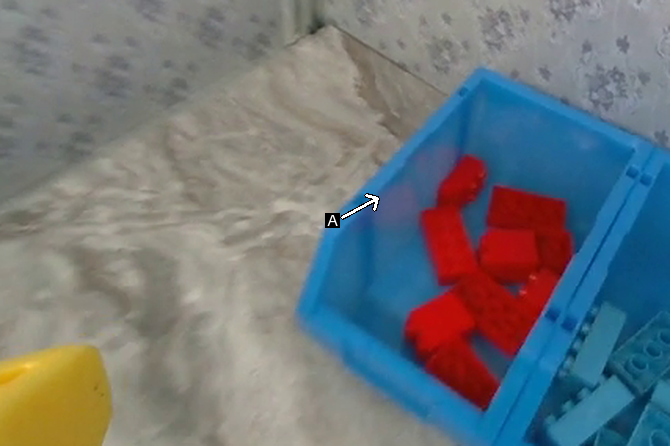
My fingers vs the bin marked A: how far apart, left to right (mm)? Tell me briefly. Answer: Best guess: 17 mm left.
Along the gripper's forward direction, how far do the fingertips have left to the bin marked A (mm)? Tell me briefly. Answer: Approx. 292 mm.
